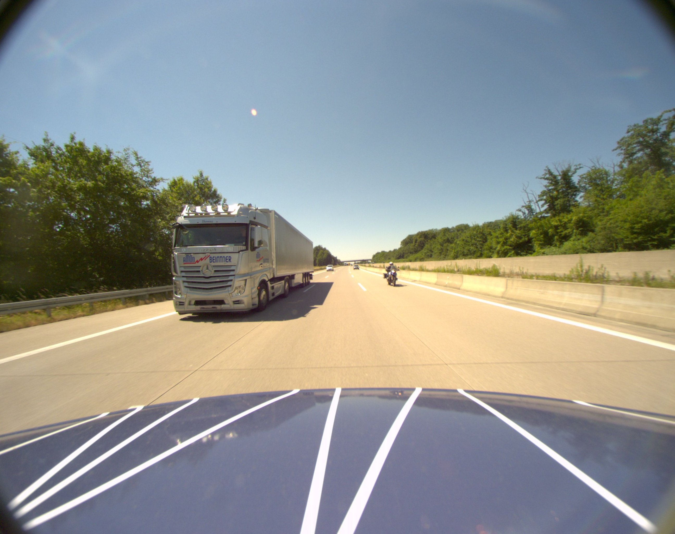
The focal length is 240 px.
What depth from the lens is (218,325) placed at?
23.1 feet

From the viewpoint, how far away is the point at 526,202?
77562 millimetres

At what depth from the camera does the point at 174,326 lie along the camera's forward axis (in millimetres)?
7119

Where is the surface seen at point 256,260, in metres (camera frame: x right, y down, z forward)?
(-2.74, -0.31, 7.87)

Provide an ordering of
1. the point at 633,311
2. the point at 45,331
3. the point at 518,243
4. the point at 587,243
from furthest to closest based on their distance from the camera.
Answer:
the point at 518,243 > the point at 587,243 > the point at 45,331 > the point at 633,311

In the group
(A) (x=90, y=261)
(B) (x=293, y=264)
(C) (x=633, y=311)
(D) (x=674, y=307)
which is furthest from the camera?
(A) (x=90, y=261)

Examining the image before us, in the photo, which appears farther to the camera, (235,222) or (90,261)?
(90,261)

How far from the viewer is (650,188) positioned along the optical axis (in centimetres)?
2819

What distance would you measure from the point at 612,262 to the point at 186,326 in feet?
45.4

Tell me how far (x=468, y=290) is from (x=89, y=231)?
67.1ft

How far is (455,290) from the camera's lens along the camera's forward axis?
1360cm

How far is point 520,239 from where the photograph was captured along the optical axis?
41.3 metres

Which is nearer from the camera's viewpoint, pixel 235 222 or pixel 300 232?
pixel 235 222

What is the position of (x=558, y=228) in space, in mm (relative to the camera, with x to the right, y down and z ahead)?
(33191, -6250, 35732)

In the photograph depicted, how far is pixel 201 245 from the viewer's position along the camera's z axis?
28.2 feet

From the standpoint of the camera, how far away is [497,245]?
45246 millimetres

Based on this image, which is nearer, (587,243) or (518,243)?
(587,243)

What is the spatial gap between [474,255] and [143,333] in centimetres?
5979

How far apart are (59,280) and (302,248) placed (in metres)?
12.7

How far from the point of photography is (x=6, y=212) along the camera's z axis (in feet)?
31.5

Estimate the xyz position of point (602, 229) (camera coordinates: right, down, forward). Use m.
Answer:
(30.63, -4.67, 27.57)

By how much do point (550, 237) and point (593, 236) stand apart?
6182 millimetres

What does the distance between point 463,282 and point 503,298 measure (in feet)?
11.5
